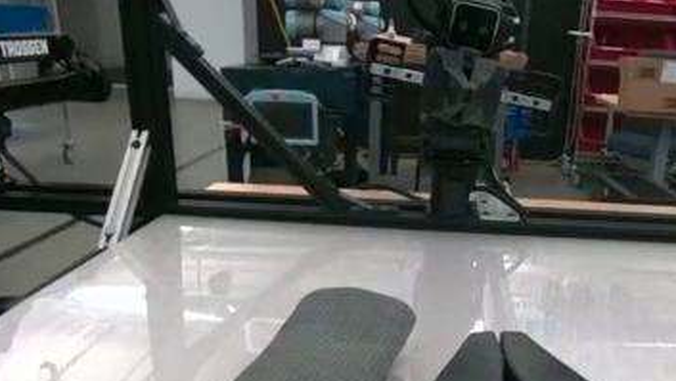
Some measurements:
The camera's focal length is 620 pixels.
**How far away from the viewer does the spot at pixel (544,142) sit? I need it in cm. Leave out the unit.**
485.5

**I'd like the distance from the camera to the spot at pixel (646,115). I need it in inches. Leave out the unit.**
110.9

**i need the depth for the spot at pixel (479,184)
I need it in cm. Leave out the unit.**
76.5

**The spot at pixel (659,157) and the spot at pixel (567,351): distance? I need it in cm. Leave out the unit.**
292.3

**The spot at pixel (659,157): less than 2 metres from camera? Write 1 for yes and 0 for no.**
0

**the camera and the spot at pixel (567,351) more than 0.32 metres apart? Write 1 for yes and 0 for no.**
1

